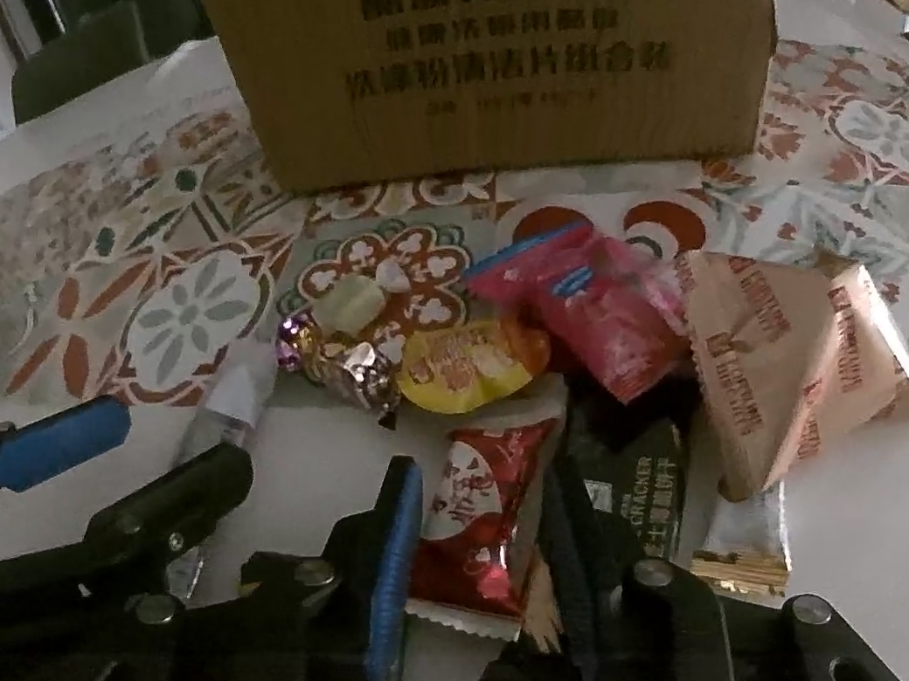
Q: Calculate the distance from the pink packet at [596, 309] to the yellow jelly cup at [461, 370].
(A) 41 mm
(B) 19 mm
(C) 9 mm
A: A
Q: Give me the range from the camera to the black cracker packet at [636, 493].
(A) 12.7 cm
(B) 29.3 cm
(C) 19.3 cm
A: A
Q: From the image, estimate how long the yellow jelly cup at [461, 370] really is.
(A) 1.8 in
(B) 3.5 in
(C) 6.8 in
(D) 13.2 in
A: A
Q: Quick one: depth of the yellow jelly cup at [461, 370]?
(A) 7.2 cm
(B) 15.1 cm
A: B
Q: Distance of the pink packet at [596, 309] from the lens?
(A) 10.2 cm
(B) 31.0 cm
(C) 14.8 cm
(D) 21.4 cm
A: C
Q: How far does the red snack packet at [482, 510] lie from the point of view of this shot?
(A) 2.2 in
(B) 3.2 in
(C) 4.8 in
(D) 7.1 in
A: C
